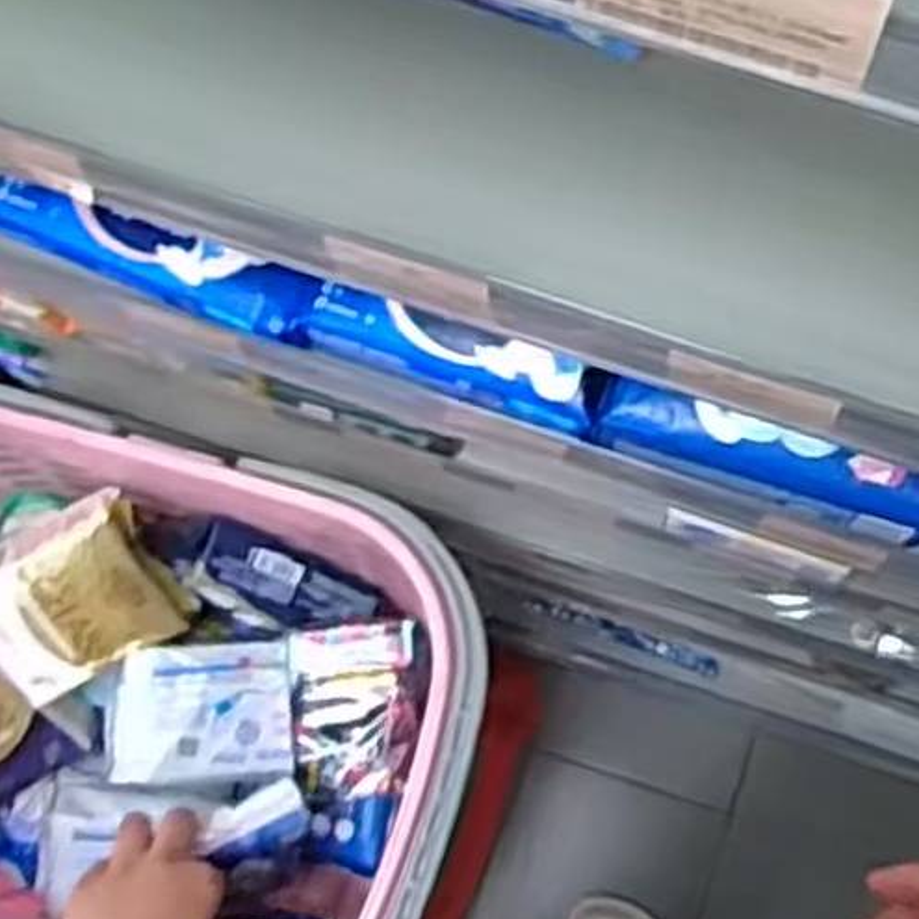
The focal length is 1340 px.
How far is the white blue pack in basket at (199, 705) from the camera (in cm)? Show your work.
Endpoints: (104, 713), (292, 713)
Real size ~ 11.6 cm
Size in the image = 292 - 104 = 188 px
Depth = focal length * real size / size in the image = 1340 * 11.6 / 188 = 82.7 cm
